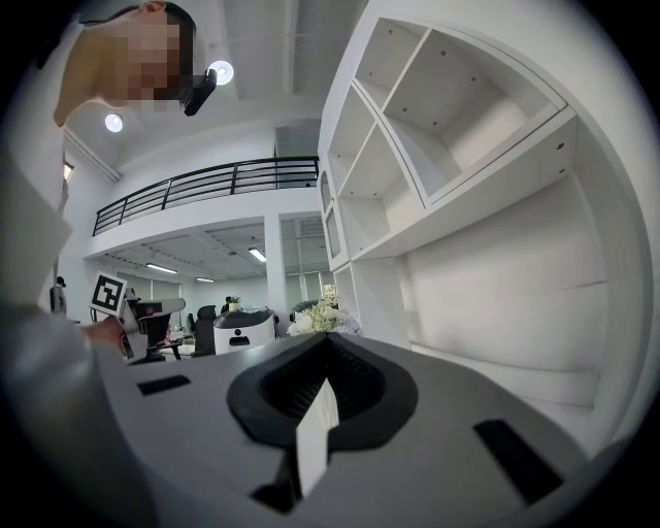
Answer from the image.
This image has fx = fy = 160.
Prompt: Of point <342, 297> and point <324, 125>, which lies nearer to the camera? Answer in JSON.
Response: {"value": "point <342, 297>"}

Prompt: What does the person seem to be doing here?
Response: They seem to be operating hand-held grippers, maybe to record a demo, but the exact task isn't clear from this frame.

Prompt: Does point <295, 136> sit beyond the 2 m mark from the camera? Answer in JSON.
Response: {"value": true}

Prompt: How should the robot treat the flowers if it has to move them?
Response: Grip low and gently, keeping the jaws off the petals so they don't get crushed.

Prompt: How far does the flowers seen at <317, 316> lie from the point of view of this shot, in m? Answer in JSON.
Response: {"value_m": 0.321}

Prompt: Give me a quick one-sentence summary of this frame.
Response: A fisheye view from a gripper shows a bright white room with empty wall shelves on the right, a person holding a device with a square marker on the left, and a railed balcony in the background.

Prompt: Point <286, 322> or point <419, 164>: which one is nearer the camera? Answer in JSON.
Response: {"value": "point <419, 164>"}

